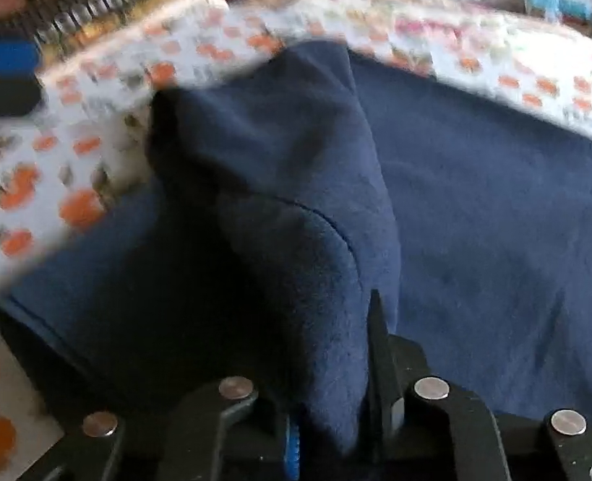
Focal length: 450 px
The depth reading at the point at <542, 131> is 10 inches.
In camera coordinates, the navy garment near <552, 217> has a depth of 8 inches.
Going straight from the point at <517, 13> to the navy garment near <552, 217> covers 77 inches.
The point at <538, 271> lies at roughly 8 inches from the camera.
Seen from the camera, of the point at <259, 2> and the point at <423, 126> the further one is the point at <259, 2>.
